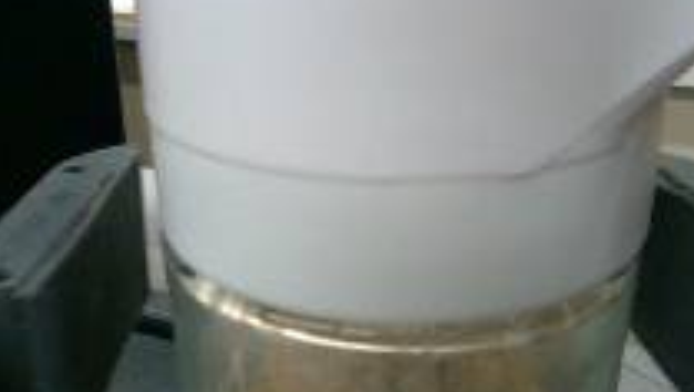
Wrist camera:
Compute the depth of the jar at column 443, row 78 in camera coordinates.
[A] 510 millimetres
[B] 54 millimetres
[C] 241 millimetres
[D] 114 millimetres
B
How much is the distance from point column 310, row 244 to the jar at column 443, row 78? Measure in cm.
1.8 centimetres.
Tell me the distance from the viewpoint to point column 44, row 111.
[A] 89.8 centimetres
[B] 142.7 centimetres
B
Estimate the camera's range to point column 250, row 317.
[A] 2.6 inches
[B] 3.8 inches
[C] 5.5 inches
A
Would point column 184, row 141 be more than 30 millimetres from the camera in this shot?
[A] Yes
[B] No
A
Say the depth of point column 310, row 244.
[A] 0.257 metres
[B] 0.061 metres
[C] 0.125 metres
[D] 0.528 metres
B
